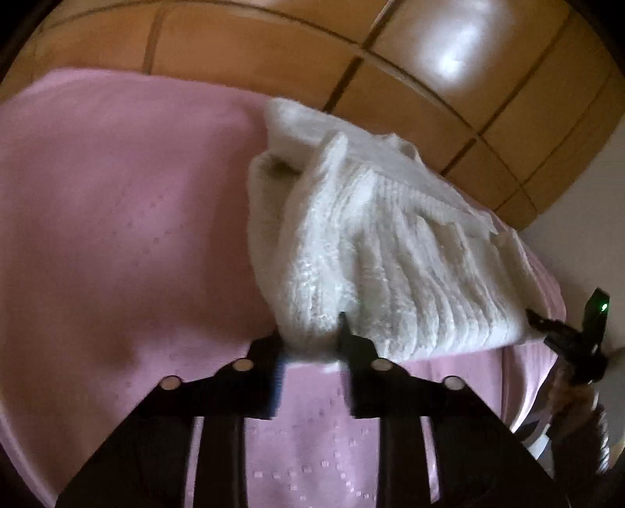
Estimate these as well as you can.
**Which of these two is further from the camera: the spot at (336, 324), the white knitted garment at (371, 254)?**
white knitted garment at (371, 254)

**which is nearer, the spot at (214, 424) or the spot at (107, 224)**
spot at (214, 424)

**Is it the spot at (189, 227) or the spot at (327, 316) that's farther from the camera?**
spot at (189, 227)

**Estimate the camera's range to the pink bedcover at (117, 235). (Unit: centimetres)**
10.7

**From the viewpoint of this shot, is the spot at (194, 271) under 30 cm away?**
yep

**What's the straight distance from the white knitted garment at (371, 254) over to the spot at (194, 271) in centimetres?**
11.2

**I'd like the distance from the camera to the spot at (329, 348). (Unit: centimetres)**
10.9

